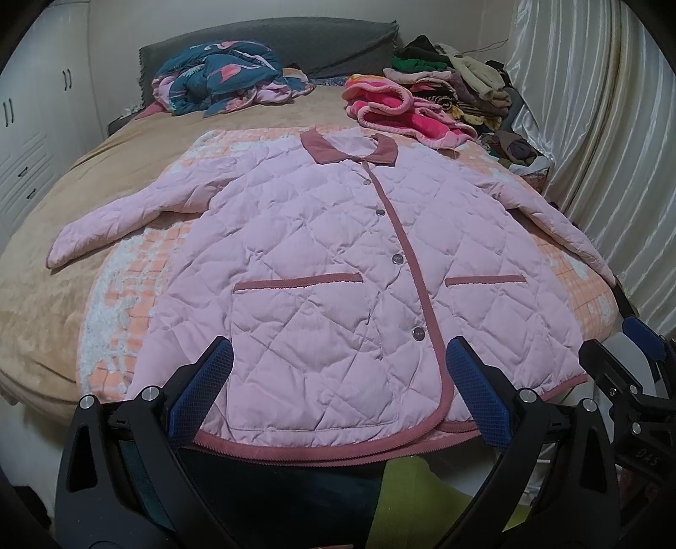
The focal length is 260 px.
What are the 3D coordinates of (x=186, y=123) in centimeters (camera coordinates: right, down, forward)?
(-69.7, -66.7, 91.4)

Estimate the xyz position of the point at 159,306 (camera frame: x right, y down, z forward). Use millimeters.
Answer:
(-202, 43, 244)

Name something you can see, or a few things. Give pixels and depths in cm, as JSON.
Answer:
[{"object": "jacket", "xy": [321, 262], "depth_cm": 30.3}]

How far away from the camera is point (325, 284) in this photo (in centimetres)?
28.0

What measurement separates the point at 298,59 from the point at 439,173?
1833mm

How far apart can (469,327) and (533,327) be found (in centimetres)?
10.6

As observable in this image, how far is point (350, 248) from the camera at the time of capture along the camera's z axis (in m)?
0.322

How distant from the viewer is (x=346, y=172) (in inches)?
18.95

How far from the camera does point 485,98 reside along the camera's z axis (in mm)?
1298

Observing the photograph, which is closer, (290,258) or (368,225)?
(290,258)

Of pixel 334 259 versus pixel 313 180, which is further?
pixel 313 180

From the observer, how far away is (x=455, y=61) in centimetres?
133.5

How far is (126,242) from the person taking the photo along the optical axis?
344 mm

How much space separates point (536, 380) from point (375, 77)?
1.200m

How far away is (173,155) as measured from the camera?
632mm

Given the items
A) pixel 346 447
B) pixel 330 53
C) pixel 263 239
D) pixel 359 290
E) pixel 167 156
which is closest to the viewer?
pixel 346 447

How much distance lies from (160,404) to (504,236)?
1.519 feet

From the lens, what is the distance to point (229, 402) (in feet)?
0.607
